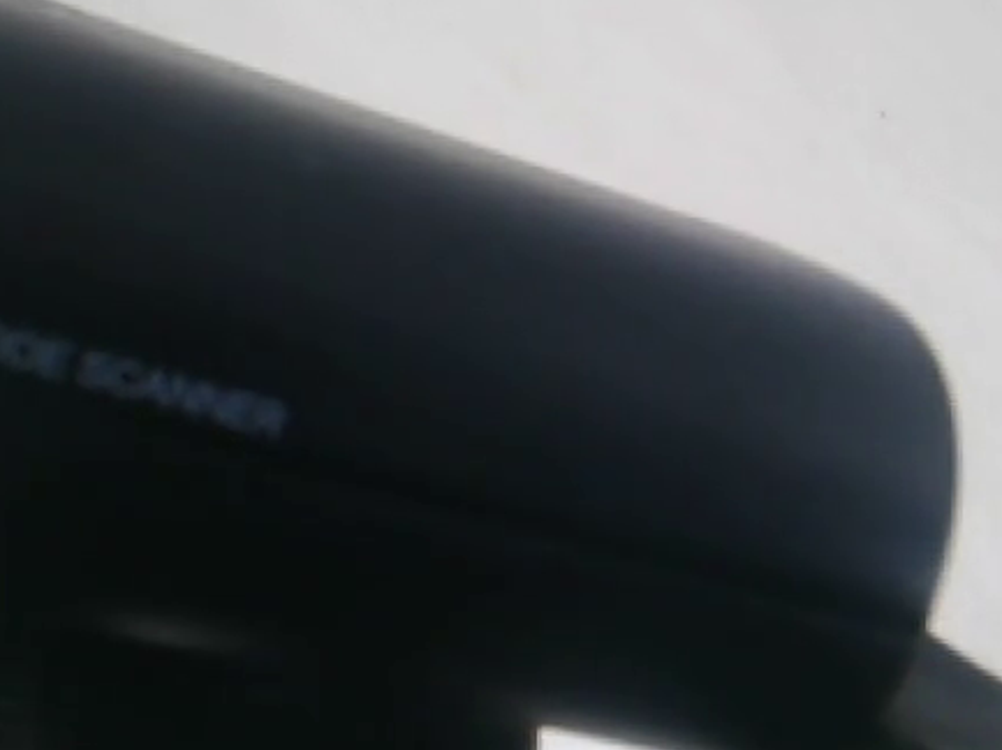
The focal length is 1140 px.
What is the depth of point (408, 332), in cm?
6.3
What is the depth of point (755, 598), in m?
0.07
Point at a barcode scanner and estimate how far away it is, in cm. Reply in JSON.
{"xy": [72, 318], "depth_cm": 5.9}
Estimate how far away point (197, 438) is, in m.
0.06
